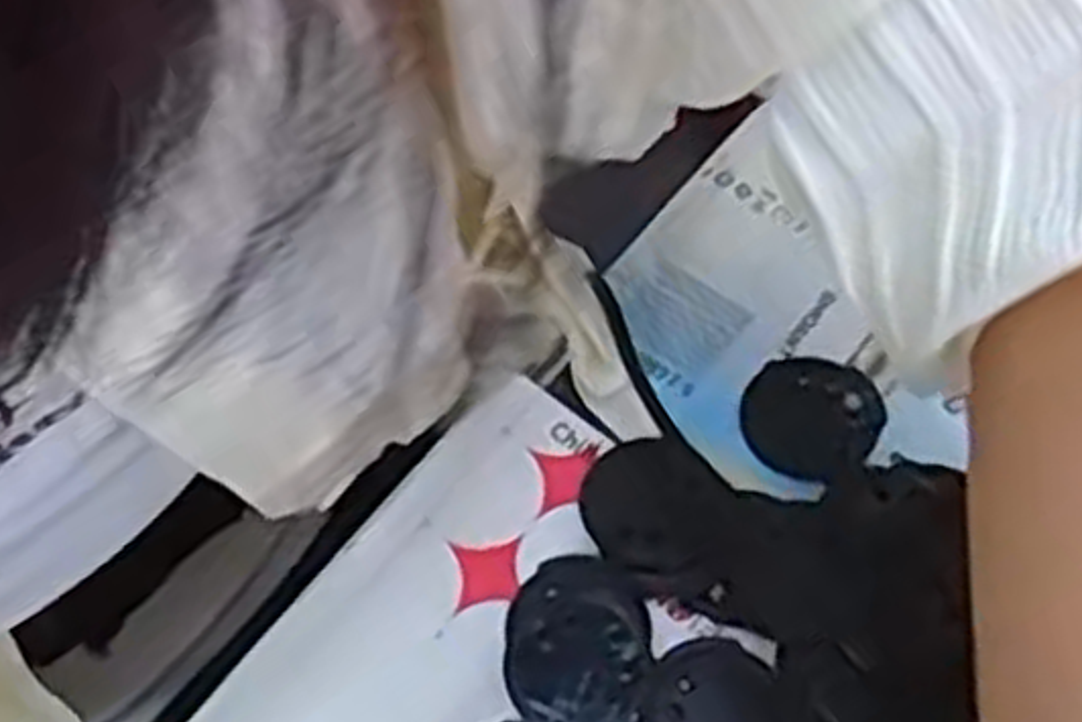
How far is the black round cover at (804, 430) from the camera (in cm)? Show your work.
Endpoints: (739, 420), (887, 420)
True size ≈ 3.3 cm
Apparent size = 887 − 739 = 148 px
Focal length ≈ 1440 px
Distance = focal length × true size / apparent size = 1440 × 3.3 / 148 = 32.1 cm
